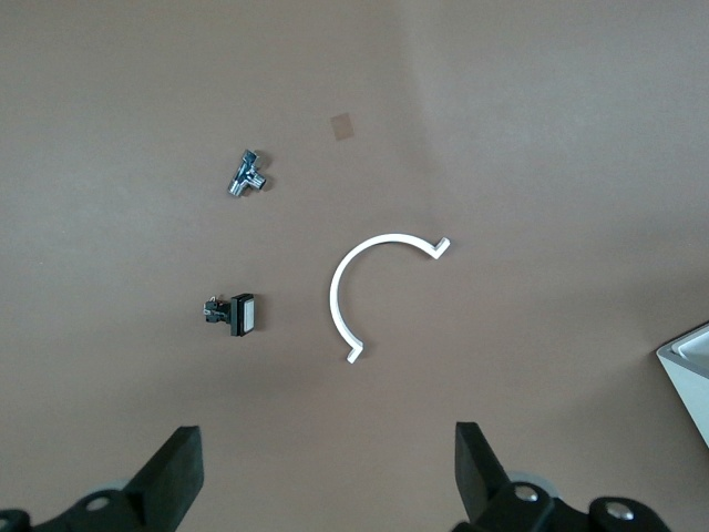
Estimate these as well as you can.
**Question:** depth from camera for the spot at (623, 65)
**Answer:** 19.9 inches

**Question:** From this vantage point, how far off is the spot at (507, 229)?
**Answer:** 21.2 inches

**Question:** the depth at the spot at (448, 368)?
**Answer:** 22.3 inches

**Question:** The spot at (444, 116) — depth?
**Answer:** 20.6 inches

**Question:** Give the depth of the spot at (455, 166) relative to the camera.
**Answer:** 20.9 inches

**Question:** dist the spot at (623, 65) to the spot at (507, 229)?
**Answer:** 9.2 inches

